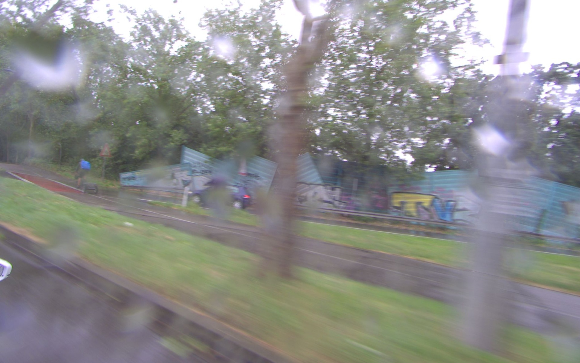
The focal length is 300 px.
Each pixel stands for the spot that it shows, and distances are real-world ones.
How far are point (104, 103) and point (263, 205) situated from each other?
711 inches

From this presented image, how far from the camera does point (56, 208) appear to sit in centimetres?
837

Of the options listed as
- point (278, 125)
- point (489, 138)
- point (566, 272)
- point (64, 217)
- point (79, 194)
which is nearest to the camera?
point (489, 138)

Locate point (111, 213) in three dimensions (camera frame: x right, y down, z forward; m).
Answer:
(-5.85, 0.73, 9.70)

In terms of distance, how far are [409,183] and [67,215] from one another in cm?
2050

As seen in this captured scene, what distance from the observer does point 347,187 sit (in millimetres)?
22787

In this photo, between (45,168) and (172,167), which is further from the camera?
(45,168)

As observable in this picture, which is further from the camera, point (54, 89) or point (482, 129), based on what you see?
point (54, 89)

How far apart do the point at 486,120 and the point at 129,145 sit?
96.3 ft

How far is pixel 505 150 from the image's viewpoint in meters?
2.96

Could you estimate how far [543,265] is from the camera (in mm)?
10685

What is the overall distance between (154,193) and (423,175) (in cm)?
2057

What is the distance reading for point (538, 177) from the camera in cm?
2348

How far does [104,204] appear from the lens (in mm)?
12241

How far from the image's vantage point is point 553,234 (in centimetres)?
2155

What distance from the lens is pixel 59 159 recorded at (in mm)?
33904

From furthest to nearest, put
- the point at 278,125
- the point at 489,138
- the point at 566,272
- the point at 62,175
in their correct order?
the point at 62,175 → the point at 566,272 → the point at 278,125 → the point at 489,138

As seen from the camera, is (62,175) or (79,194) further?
(62,175)

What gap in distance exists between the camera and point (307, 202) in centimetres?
2281

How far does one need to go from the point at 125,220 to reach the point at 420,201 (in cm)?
1991

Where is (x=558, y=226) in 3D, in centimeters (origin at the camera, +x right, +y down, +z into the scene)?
(1929, 254, 2156)

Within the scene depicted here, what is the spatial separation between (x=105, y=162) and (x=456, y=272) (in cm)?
2514

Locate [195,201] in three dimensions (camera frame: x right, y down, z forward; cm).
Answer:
(-589, 72, 1842)
